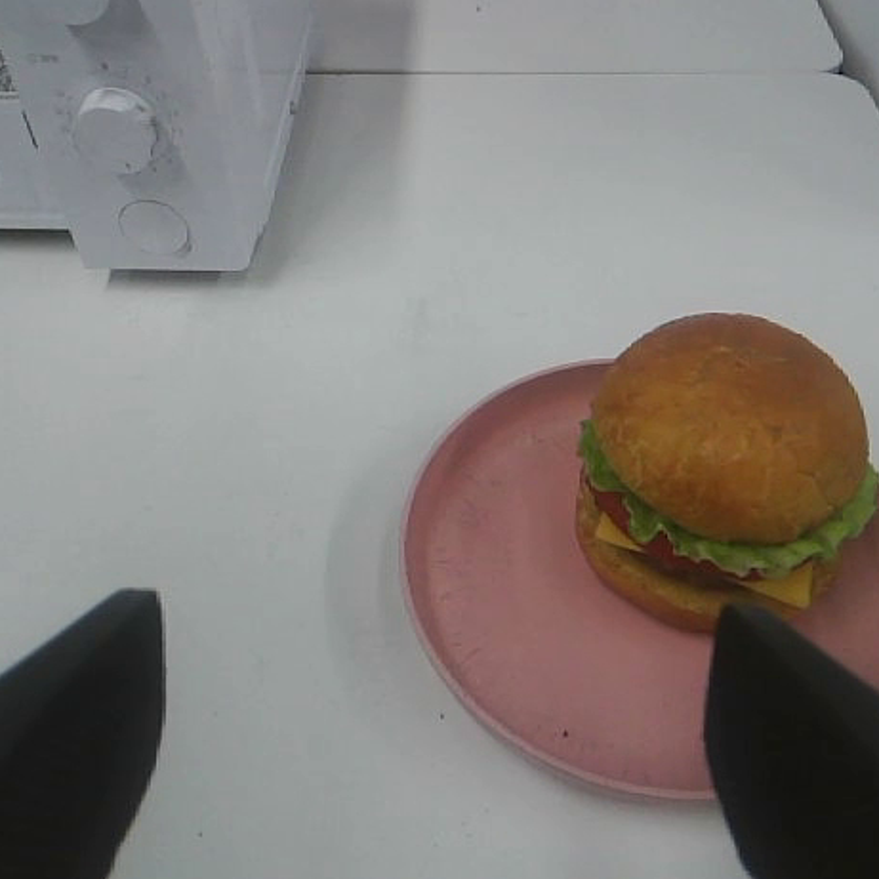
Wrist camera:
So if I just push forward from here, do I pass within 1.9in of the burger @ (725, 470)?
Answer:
No.
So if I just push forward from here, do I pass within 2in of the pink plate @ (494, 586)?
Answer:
No.
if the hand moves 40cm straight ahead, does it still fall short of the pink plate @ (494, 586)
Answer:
No.
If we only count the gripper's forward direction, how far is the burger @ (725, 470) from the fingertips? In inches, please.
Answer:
It's 7.7in.
